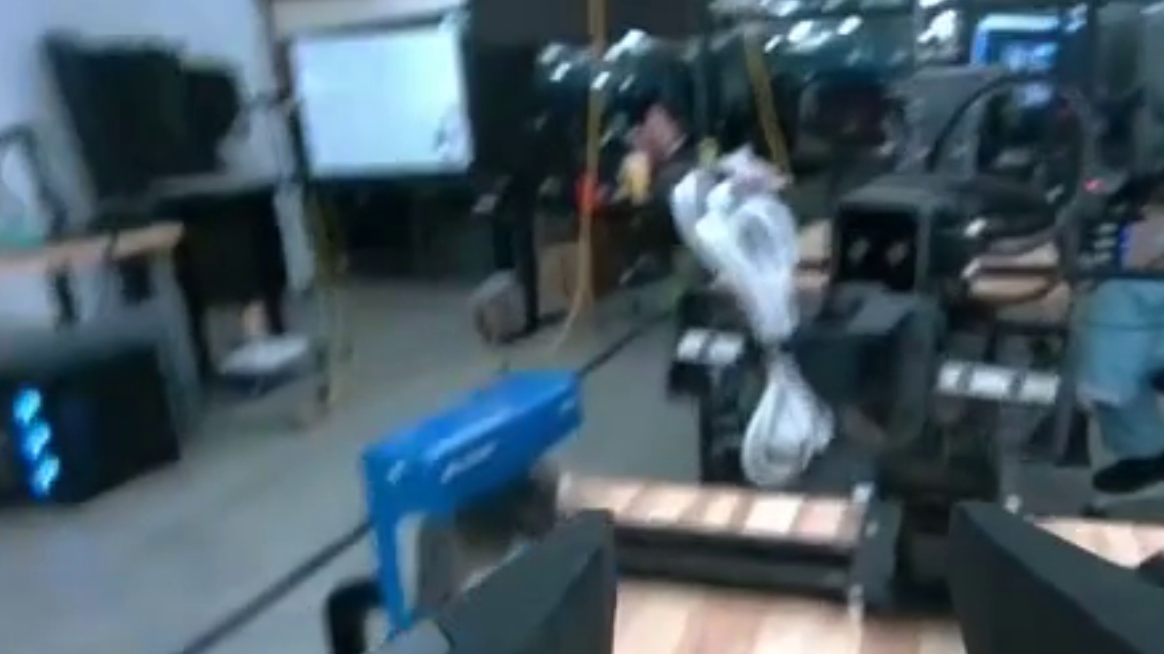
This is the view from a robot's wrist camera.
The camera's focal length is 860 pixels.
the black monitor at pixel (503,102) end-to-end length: 0.62 metres
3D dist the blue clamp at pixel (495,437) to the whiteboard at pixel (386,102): 4.44 metres
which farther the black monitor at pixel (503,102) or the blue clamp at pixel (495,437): the black monitor
